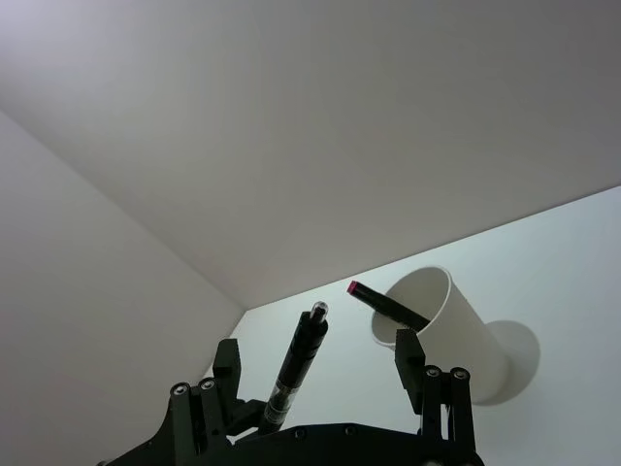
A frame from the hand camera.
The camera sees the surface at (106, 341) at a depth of 0.814 meters.
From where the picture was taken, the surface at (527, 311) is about 0.389 meters away.
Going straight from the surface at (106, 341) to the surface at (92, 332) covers 0.034 meters.
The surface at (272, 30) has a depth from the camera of 0.455 meters.
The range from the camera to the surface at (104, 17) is 0.546 meters.
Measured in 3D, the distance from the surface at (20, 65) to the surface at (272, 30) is 0.561 meters.
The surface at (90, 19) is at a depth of 0.558 meters.
